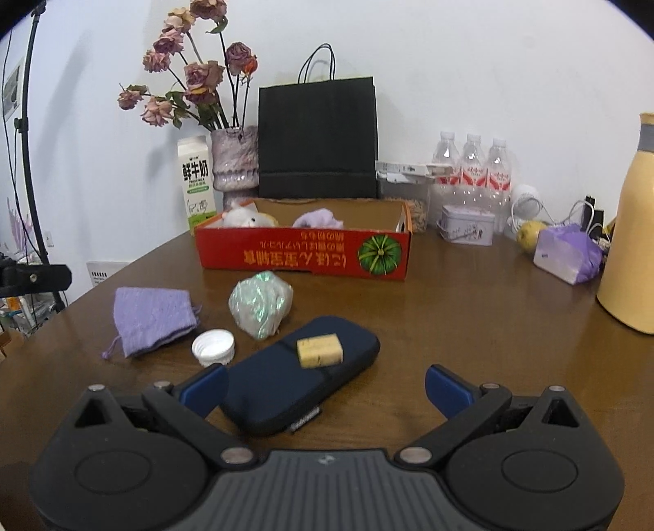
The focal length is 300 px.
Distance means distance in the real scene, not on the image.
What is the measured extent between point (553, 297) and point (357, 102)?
49.1 centimetres

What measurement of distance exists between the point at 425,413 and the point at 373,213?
18.24 inches

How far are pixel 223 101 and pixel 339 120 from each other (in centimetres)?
33.6

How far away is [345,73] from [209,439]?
0.76 metres

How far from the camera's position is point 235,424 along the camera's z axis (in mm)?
191

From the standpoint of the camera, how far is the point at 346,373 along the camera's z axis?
232mm

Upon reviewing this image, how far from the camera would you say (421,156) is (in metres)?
0.63

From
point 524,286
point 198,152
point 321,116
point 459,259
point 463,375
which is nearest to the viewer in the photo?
point 463,375

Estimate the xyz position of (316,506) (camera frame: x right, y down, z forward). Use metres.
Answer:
(-0.002, 0.036, 0.043)

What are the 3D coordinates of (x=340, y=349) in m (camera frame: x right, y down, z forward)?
(0.009, 0.041, 0.226)

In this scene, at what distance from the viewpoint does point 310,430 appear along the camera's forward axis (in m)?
0.20

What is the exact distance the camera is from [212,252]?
0.46 metres

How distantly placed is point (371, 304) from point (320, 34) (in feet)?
2.18

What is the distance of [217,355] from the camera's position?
10.18 inches

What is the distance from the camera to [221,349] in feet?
0.87

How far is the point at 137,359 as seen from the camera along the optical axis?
27.0cm

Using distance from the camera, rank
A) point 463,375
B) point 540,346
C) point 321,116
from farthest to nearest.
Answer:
point 321,116 → point 540,346 → point 463,375

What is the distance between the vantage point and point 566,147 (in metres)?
0.51

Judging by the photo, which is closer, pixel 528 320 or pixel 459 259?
pixel 528 320

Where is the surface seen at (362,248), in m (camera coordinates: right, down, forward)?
(0.046, -0.062, 0.402)

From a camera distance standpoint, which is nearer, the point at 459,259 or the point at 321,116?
the point at 459,259

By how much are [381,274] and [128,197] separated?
0.94m

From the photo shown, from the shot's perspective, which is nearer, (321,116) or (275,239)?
(275,239)
